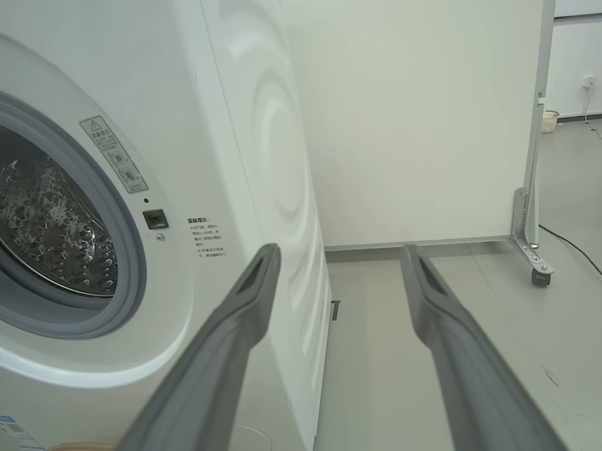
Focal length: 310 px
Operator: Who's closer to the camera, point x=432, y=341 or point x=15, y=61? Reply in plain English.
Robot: Comparing point x=432, y=341 and point x=15, y=61, the smaller distance from the camera belongs to point x=432, y=341.
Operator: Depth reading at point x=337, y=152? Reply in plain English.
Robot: The z-distance from the camera to point x=337, y=152 is 0.880 m.
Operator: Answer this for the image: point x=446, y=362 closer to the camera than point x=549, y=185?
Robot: yep
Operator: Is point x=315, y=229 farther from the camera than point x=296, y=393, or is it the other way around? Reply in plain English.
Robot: Comparing point x=315, y=229 with point x=296, y=393, the object at greater depth is point x=315, y=229.
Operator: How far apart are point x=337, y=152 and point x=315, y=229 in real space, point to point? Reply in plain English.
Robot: Measured point to point, point x=337, y=152 and point x=315, y=229 are 0.258 m apart.
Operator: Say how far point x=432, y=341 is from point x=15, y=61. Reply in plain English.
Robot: The real-world distance between point x=432, y=341 and point x=15, y=61 is approximately 0.409 m.
